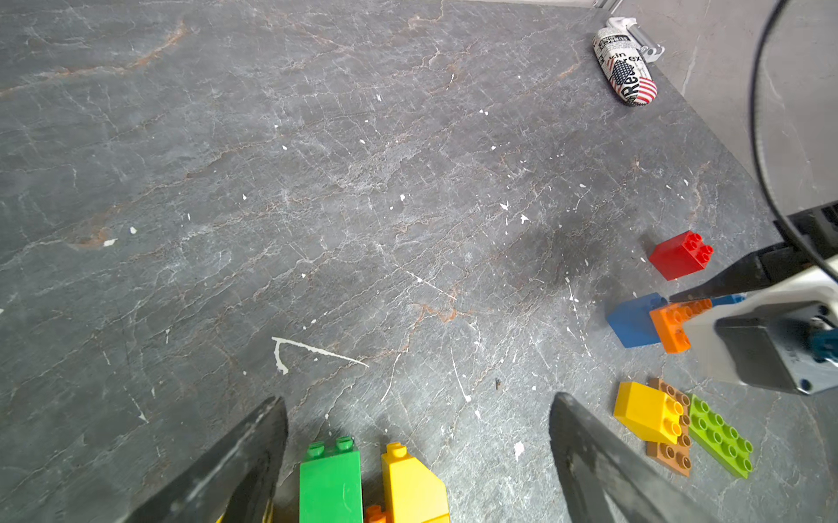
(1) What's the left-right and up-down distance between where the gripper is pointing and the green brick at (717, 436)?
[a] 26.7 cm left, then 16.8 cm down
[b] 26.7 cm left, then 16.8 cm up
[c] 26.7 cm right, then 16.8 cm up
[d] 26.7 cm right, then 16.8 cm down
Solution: d
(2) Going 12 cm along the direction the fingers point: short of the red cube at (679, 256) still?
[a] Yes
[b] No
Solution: a
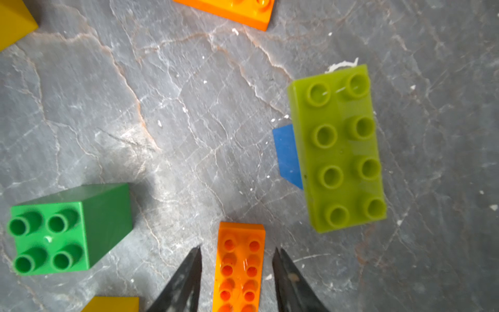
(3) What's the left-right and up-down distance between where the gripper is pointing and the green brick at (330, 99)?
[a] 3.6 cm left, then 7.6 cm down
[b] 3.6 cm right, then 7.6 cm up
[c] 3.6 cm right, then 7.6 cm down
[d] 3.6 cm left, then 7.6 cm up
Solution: b
